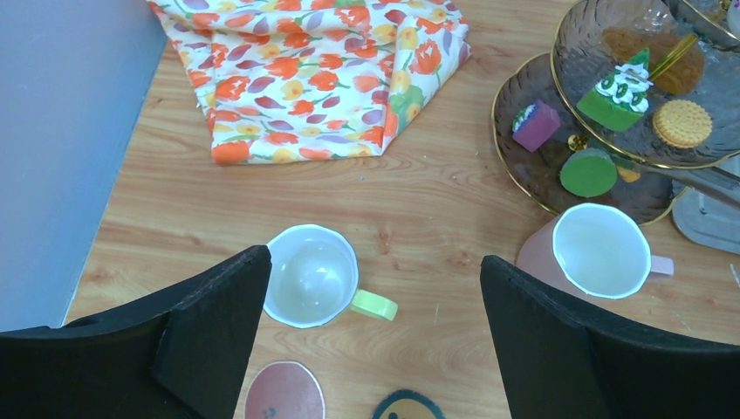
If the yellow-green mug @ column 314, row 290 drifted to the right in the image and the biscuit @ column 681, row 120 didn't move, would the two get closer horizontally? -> Yes.
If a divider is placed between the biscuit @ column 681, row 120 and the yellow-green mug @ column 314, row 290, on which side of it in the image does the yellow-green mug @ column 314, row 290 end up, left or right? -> Left.
